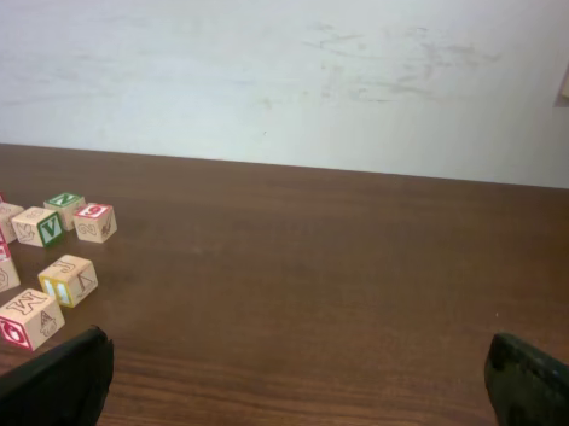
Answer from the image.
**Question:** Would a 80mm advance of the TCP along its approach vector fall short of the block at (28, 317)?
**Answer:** Yes.

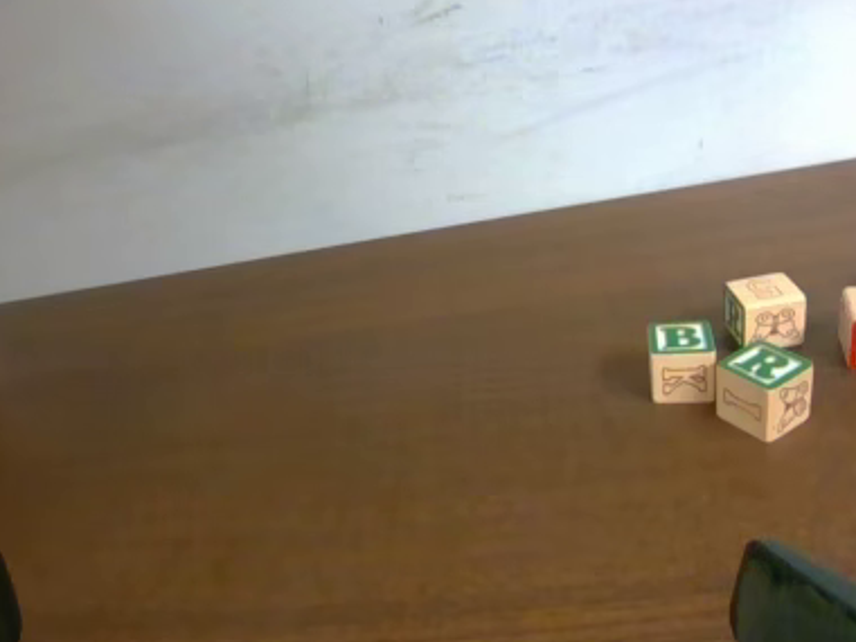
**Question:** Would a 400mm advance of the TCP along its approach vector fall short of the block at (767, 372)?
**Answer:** No.

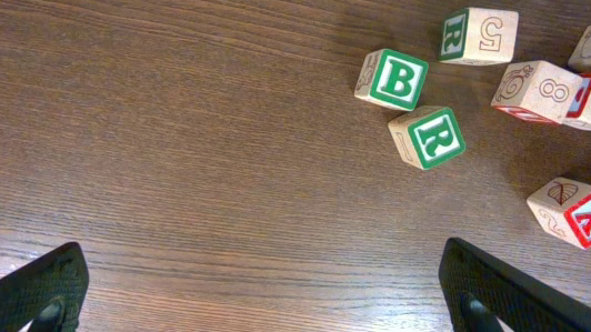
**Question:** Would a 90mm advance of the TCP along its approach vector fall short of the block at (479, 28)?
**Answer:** Yes.

